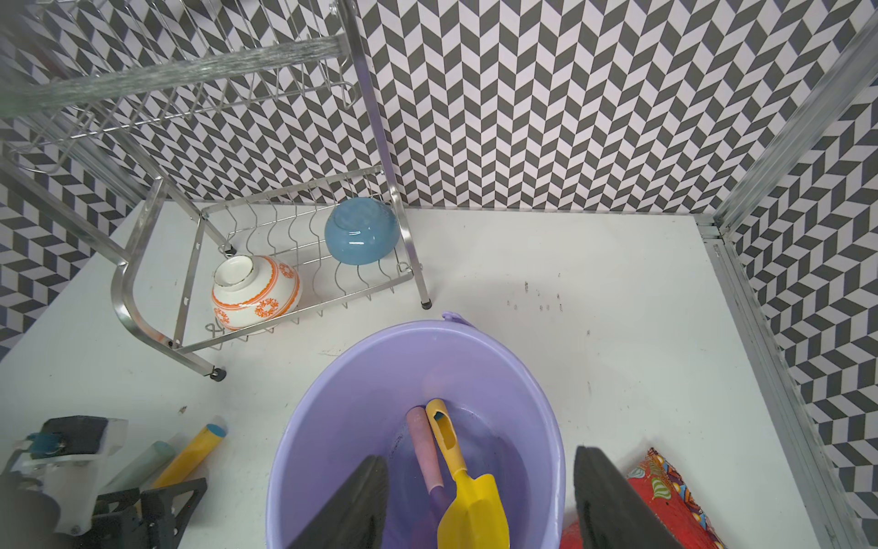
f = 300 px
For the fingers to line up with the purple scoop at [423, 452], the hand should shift 5 centimeters left.
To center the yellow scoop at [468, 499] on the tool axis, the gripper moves 0 centimeters right and 21 centimeters down.
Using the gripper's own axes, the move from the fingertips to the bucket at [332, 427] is 11 centimeters left, 13 centimeters down and 12 centimeters forward.
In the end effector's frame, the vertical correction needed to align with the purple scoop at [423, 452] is 21 centimeters down.
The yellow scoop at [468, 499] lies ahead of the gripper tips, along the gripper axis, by 11 centimeters.
